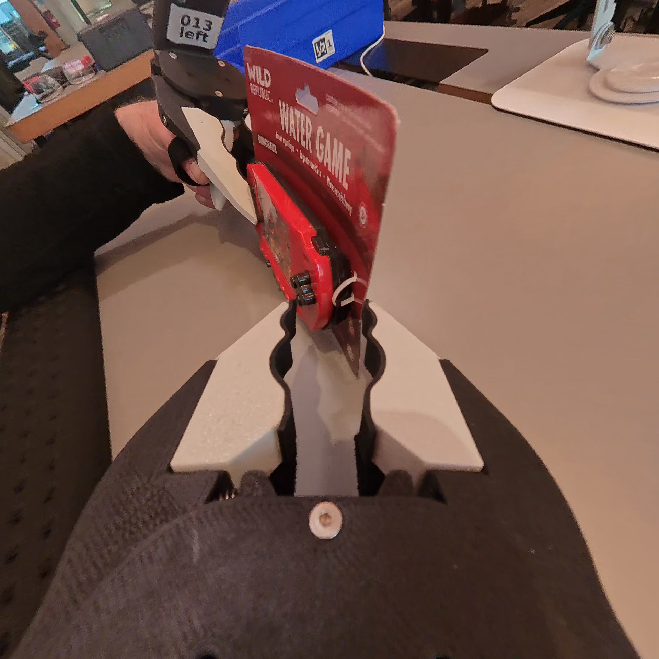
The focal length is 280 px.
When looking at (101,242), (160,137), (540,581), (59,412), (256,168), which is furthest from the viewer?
(101,242)

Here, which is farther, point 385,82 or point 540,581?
point 385,82

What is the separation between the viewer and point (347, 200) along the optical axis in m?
0.13

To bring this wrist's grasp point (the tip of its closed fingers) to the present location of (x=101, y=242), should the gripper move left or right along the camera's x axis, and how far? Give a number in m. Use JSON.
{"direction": "left", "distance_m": 0.275}

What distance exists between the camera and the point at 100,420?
0.740 feet

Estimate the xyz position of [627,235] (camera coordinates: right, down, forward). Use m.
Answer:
(0.209, -0.066, 0.194)

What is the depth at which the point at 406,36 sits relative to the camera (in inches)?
19.62

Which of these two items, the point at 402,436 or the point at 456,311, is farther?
the point at 456,311

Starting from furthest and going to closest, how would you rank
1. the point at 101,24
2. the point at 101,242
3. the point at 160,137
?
the point at 101,24
the point at 101,242
the point at 160,137

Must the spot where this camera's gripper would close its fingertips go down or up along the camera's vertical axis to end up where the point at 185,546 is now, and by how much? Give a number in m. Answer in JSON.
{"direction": "down", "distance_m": 0.051}

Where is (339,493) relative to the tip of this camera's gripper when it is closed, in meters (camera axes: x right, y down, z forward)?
(0.006, 0.110, 0.008)

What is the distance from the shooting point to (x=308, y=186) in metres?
0.17

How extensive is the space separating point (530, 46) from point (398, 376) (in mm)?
534

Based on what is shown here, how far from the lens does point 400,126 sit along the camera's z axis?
33.9 centimetres

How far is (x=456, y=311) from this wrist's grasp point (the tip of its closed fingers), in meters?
0.10

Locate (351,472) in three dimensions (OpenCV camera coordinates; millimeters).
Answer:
(13, 85, 165)

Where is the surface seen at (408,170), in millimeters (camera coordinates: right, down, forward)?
(86, -172, 298)

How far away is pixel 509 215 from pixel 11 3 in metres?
5.38

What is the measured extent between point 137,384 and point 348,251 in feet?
0.73

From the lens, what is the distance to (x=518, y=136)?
0.28 m

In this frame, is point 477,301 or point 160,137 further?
point 160,137

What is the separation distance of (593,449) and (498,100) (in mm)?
368

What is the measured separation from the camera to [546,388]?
0.16m

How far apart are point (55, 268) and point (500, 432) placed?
0.44 m

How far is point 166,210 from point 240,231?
0.16 m

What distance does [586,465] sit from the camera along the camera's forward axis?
5.44 inches

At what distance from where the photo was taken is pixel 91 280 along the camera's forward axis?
0.34 m
